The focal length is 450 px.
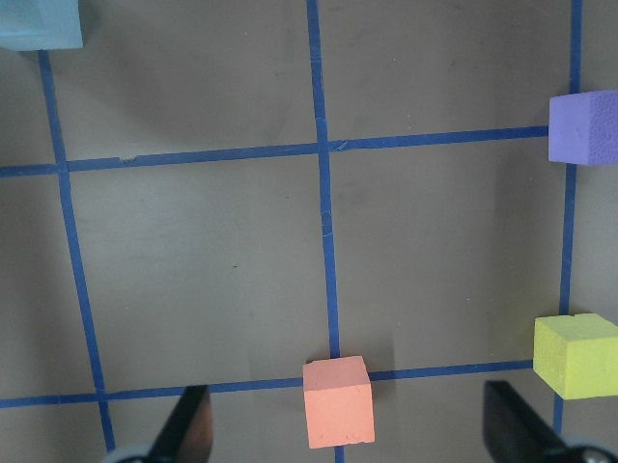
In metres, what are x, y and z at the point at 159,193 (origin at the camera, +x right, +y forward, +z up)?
(-0.144, 0.427, 0.036)

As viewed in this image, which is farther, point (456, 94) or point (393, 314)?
point (393, 314)

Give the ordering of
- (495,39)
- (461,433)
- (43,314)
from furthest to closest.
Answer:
1. (461,433)
2. (43,314)
3. (495,39)

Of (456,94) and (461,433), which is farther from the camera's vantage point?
(461,433)

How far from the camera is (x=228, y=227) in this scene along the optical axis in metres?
0.434

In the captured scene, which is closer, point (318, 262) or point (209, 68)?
point (209, 68)

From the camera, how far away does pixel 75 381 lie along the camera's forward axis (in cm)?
46.2

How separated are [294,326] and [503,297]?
0.702 feet

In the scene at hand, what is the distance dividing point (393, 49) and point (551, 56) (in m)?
0.146

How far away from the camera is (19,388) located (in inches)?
18.20

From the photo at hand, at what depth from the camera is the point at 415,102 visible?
41.5 cm

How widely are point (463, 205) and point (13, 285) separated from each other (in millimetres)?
448

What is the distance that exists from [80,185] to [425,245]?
1.100ft

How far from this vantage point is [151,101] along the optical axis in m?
0.410

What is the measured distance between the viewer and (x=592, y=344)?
1.317 ft

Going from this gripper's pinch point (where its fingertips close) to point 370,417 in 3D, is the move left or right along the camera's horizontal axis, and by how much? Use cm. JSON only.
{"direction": "right", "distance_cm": 4.2}

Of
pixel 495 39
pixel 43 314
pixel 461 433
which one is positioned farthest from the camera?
pixel 461 433

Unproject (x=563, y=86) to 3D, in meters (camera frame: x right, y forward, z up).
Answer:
(0.234, 0.414, 0.135)

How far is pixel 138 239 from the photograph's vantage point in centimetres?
43.5

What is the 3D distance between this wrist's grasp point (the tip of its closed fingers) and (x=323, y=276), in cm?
28.6

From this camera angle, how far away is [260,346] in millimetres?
459

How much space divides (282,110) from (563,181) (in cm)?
27.8

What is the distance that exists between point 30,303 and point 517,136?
500 millimetres

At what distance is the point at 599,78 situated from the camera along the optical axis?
16.29 inches

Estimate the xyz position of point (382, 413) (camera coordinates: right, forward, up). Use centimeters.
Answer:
(7.6, 47.6, -19.3)

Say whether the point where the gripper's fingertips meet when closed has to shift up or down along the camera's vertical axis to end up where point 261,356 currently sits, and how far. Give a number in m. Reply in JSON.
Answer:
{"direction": "down", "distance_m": 0.071}

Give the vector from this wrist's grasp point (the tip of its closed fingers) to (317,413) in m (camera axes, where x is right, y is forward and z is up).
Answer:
(-0.006, 0.248, -0.108)
